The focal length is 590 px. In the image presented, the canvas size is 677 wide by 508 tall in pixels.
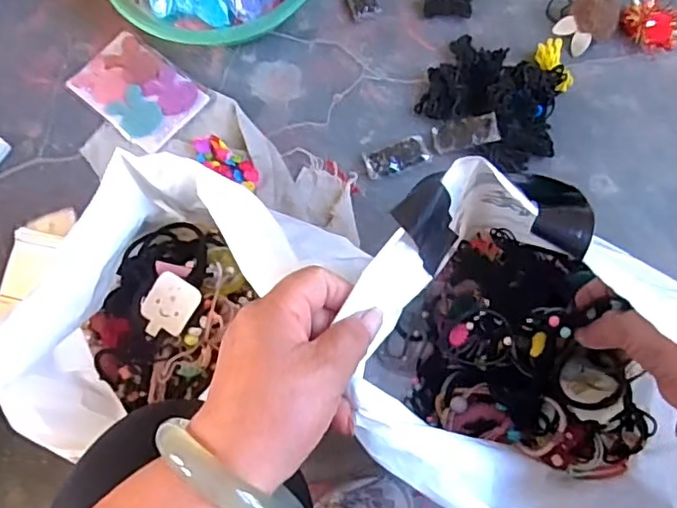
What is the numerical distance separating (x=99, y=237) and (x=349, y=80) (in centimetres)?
32.5

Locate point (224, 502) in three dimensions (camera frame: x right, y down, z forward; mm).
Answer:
(-45, 100, 238)

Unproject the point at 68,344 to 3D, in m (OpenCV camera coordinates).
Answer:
(-0.225, 0.077, 0.515)

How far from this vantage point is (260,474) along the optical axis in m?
0.24

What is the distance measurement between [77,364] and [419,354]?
29.7 cm

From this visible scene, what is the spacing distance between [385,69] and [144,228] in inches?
12.56

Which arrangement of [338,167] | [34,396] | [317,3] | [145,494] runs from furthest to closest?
[317,3] > [338,167] > [34,396] > [145,494]

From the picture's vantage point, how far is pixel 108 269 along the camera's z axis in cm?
50.0

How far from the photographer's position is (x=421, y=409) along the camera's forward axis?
0.53m

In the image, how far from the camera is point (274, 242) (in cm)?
47.8

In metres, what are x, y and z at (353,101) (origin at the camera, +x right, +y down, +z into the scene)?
(0.019, -0.168, 0.659)

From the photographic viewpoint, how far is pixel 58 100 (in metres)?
0.68

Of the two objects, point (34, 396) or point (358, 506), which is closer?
point (34, 396)

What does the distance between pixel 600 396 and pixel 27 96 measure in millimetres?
664

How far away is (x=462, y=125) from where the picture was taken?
2.037 ft

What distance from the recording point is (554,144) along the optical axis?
61.5cm

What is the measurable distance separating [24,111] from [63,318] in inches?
12.61

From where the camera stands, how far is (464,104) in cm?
62.1

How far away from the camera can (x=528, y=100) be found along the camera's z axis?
23.96 inches

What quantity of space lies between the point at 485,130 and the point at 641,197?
182 millimetres

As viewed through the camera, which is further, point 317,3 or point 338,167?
point 317,3

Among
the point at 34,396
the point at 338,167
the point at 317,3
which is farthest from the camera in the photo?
the point at 317,3

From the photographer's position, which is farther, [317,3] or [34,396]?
[317,3]
